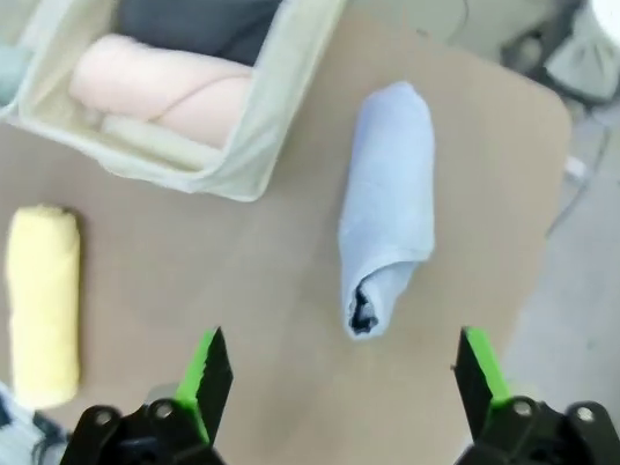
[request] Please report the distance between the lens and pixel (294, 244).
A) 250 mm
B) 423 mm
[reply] B
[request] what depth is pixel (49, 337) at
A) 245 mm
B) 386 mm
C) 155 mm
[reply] B
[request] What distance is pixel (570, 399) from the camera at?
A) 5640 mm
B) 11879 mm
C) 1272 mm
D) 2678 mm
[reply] C
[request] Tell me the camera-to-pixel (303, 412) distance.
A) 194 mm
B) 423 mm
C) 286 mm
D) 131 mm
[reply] B
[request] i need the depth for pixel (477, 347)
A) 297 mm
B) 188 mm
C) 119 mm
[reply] C
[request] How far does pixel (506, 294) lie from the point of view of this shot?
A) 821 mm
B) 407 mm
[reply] B
